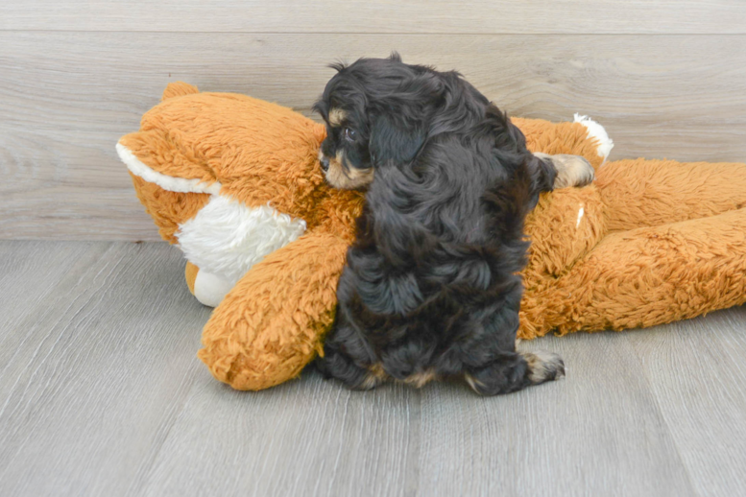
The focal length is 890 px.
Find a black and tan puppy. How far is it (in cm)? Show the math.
Location: (432, 230)
Endpoints: (415, 66), (449, 374)
Size in pixels = √((449 - 415)² + (374 - 66)²) = 310 px
True size ≈ 23.3 cm
Distance from the camera = focal length · true size / size in pixels = 890 · 23.3 / 310 = 66.9 cm
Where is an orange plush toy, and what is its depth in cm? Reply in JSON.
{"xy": [572, 232], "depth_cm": 75.2}
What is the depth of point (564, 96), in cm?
89.0
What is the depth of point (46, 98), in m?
0.89
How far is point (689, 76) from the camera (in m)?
0.89
